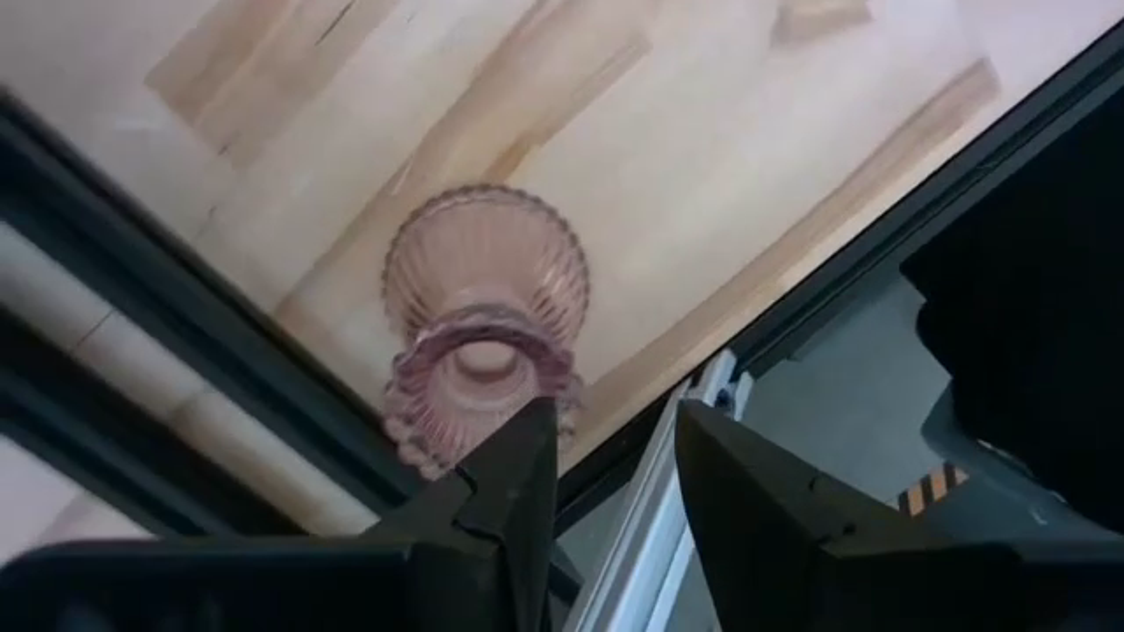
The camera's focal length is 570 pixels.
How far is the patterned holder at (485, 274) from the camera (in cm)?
20.8
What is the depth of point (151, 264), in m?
0.170
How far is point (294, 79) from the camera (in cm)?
17.3
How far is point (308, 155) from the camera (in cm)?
18.2
